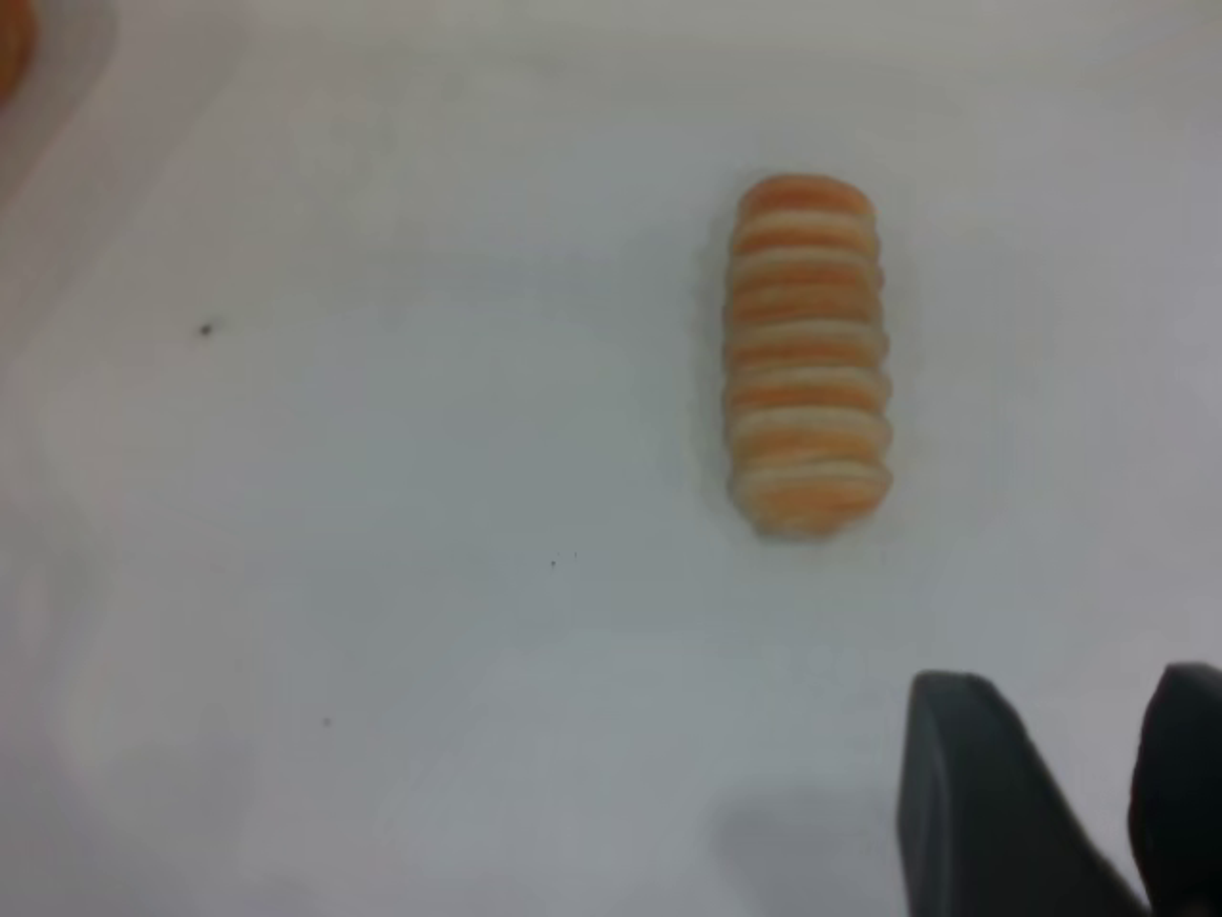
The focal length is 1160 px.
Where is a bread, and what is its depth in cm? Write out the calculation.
Position in the image: (808, 390)
Edges: (807, 176), (807, 535)
Size in the image = 535 - 176 = 359 px
True size ≈ 14.2 cm
Distance = focal length * true size / size in the image = 1160 * 14.2 / 359 = 45.9 cm
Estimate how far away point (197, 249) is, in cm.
49.8
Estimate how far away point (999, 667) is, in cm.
43.6
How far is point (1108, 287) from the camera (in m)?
0.479
